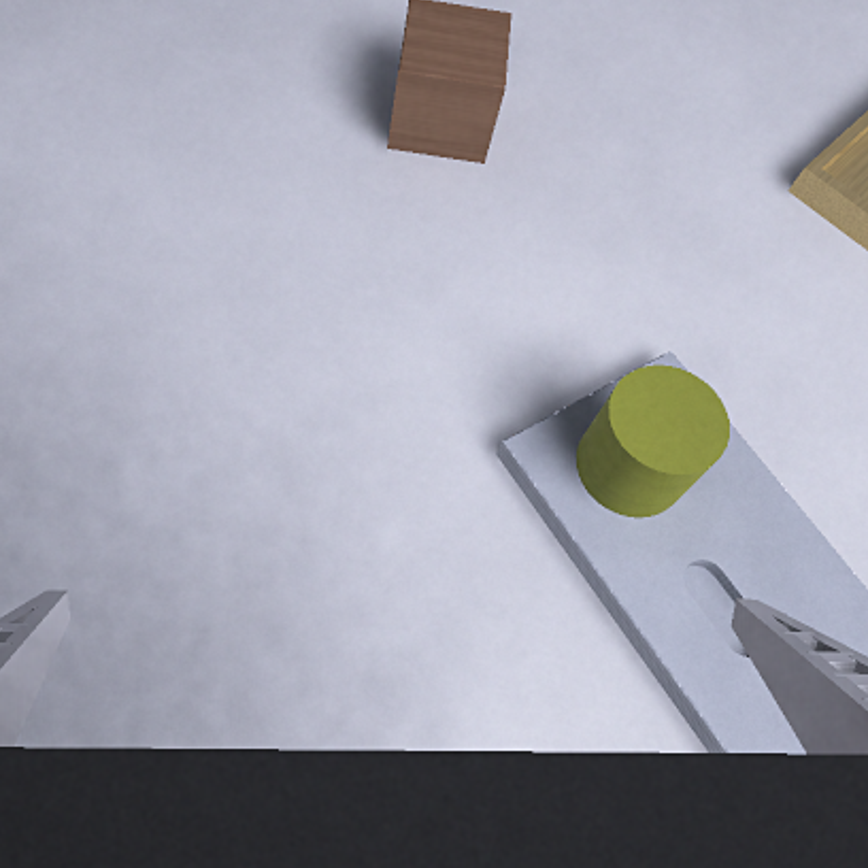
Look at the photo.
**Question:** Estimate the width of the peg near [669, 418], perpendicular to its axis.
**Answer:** 0.033 meters

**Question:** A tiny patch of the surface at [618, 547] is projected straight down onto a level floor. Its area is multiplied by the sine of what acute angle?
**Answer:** 90 deg

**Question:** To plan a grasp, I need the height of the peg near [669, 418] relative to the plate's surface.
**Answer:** 0.031 meters

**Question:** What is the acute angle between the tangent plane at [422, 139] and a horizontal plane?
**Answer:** 90 deg

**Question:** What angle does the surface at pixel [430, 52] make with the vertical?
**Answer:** 90 deg

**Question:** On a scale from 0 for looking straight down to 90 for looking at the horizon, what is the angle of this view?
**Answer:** 28 deg

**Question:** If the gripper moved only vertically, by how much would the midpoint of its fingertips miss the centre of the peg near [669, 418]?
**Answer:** 0.113 meters

